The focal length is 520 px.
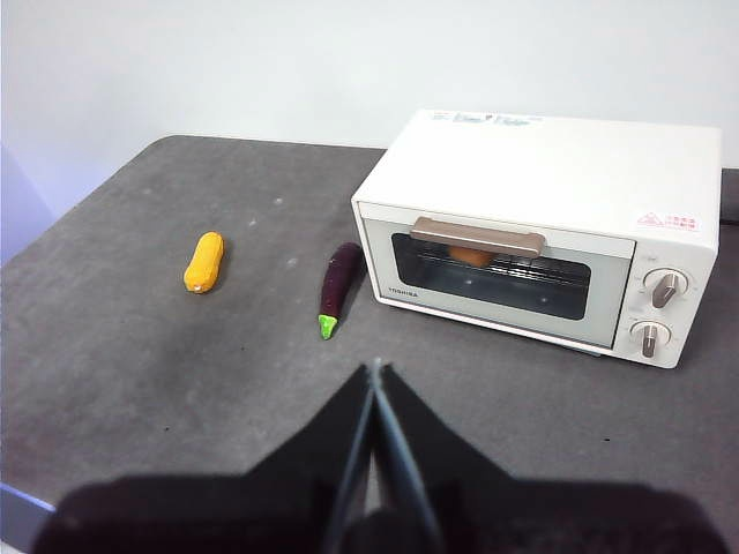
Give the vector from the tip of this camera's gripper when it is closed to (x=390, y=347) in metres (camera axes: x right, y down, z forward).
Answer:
(0.015, 0.065, 0.554)

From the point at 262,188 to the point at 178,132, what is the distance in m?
0.35

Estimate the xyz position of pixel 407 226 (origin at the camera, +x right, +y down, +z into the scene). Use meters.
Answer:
(0.032, -0.055, 0.584)

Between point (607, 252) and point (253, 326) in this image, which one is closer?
point (607, 252)

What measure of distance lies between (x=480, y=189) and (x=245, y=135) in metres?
0.72

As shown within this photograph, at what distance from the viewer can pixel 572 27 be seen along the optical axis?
76.1 cm

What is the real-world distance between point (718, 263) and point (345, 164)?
634mm

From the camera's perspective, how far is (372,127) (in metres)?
1.00

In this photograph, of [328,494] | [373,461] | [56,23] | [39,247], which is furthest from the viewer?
[56,23]

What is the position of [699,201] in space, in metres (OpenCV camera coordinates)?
(0.301, -0.070, 0.492)

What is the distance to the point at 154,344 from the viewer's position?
0.74 metres

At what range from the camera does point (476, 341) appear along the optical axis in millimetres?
668

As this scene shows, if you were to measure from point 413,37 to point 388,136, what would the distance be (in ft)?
0.64

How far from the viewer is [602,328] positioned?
572mm

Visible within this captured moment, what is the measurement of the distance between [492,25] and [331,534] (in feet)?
2.82

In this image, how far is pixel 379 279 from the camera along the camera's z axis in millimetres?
675

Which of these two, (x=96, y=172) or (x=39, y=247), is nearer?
(x=39, y=247)

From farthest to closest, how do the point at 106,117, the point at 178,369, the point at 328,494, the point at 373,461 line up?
the point at 106,117 > the point at 178,369 > the point at 373,461 > the point at 328,494

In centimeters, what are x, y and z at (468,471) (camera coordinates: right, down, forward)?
(1.4, 3.1, 8.1)

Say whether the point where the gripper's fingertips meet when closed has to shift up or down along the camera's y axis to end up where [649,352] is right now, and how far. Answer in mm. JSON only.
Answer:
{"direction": "down", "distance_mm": 51}

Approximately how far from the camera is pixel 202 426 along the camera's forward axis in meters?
0.63

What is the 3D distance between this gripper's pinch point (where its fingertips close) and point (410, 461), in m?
0.04

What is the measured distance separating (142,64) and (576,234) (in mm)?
986

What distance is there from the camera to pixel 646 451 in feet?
1.77

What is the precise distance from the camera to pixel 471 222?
536mm

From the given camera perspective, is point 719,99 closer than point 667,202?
No

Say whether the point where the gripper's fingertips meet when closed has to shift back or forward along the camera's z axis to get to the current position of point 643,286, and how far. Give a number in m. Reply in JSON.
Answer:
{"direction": "forward", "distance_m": 0.382}
